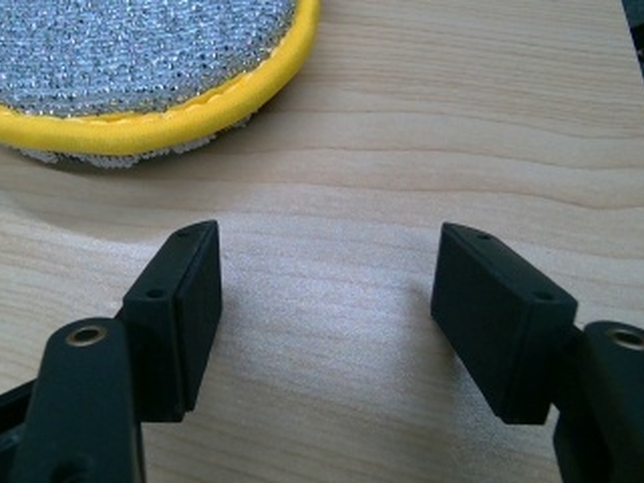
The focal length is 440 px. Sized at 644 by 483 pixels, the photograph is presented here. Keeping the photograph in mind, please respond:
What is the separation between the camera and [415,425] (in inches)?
3.88

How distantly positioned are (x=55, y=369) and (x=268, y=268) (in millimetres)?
64

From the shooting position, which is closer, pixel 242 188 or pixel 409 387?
pixel 409 387

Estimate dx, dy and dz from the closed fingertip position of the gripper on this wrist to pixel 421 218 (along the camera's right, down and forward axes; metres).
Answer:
(0.027, -0.015, 0.012)

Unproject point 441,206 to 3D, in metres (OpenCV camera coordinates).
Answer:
(0.034, -0.010, 0.127)

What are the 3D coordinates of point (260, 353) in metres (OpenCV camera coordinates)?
(-0.015, 0.027, 0.103)

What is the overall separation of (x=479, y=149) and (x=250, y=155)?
0.071m

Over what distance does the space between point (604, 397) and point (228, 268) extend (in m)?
0.083

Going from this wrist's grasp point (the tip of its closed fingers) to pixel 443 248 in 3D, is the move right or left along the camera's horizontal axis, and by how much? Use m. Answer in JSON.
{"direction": "right", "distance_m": 0.025}

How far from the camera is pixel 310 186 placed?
0.127 meters

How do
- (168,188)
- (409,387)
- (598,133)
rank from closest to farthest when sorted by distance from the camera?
(409,387) < (168,188) < (598,133)

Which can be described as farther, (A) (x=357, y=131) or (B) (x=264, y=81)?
(A) (x=357, y=131)

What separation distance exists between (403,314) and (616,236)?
0.067 metres

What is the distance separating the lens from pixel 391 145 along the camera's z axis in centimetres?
13.7

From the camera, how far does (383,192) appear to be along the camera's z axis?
0.128m

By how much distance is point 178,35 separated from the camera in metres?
0.113

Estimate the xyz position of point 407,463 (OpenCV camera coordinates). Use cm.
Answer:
(1.8, 4.8, 9.5)

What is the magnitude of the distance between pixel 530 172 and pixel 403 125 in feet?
0.133

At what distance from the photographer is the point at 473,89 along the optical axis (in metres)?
0.151

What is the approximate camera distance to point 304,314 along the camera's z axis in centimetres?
10.9

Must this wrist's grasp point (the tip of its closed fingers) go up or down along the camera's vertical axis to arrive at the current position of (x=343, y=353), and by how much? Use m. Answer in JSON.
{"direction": "down", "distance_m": 0.018}

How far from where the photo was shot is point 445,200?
0.128m

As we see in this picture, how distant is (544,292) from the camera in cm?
7.1

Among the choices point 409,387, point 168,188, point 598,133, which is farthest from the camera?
point 598,133

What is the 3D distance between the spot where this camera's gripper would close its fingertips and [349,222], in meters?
0.018

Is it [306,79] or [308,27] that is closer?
[308,27]

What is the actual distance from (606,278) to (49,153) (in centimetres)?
15.4
